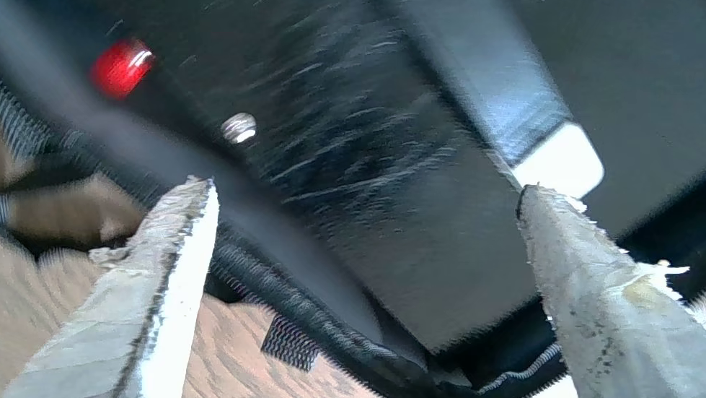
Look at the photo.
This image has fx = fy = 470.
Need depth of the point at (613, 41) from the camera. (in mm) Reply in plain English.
Roughly 176 millimetres from the viewpoint.
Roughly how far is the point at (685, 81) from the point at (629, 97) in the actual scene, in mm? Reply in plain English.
Roughly 21 millimetres.
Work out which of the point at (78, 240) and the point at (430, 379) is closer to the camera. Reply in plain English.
That would be the point at (430, 379).
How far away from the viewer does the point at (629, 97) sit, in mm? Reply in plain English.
Roughly 181 millimetres from the viewpoint.
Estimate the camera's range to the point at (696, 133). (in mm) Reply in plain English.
Around 186 millimetres.
